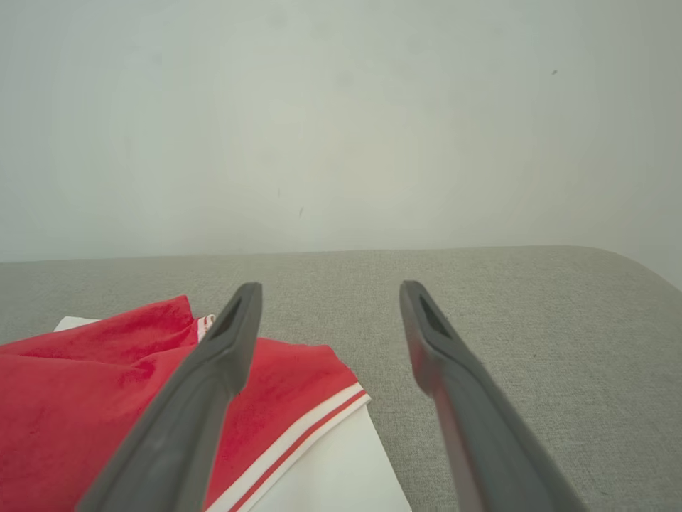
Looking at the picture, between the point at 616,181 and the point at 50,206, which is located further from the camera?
the point at 50,206

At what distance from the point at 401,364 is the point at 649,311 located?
0.829 ft

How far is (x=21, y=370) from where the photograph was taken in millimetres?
177

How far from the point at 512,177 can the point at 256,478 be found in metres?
0.521

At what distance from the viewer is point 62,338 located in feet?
0.802

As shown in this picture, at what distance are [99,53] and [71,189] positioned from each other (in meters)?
0.232

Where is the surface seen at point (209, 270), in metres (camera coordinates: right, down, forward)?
(-0.154, 0.017, 0.413)

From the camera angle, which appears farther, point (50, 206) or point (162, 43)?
point (50, 206)

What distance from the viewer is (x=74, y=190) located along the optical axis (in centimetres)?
58.8

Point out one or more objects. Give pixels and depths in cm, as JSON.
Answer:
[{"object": "garment", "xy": [30, 413], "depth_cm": 16.5}]

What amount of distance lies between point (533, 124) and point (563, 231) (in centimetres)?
18.7

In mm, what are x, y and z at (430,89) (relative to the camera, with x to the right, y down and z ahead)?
(125, -232, 484)

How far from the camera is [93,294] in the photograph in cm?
37.3

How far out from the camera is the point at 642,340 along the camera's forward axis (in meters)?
0.284

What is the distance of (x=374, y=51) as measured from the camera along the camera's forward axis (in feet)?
1.529

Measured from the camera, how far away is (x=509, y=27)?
0.443 metres

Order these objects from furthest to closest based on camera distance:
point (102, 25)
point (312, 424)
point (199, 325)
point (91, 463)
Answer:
1. point (102, 25)
2. point (199, 325)
3. point (312, 424)
4. point (91, 463)

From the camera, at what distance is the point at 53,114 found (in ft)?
1.737
